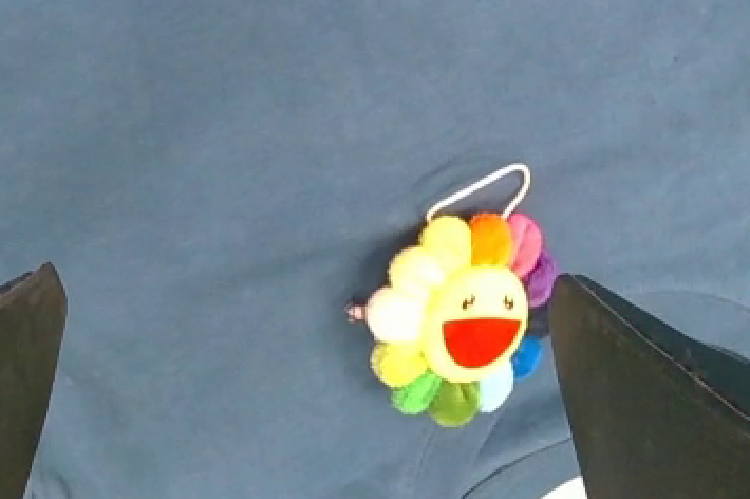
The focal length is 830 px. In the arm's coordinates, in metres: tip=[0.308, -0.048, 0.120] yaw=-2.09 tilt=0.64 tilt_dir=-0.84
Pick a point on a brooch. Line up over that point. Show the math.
Brooch: pixel (461, 320)
Where the gripper would land: (240, 162)
Error right in the image ≈ 0.065 m
Error up in the image ≈ -0.049 m
Image right, in the arm's axes = (cos(yaw), sin(yaw)) = (cos(-2.09), sin(-2.09)) = (-0.496, -0.868)
Image up, in the arm's axes = (-sin(yaw), cos(yaw)) = (0.868, -0.496)
Move = error right · image right + error up · image up = 0.065 · (-0.496, -0.868) + (-0.049) · (0.868, -0.496) = (-0.075, -0.032) m
Target = tip + move = (0.308, -0.048) + (-0.075, -0.032) = (0.233, -0.080) m
Distance to move = √((-0.075)² + (-0.032)²) = 0.082 m
Lined up already (within 0.02 m)? 0.082 ≥ 0.02, so no
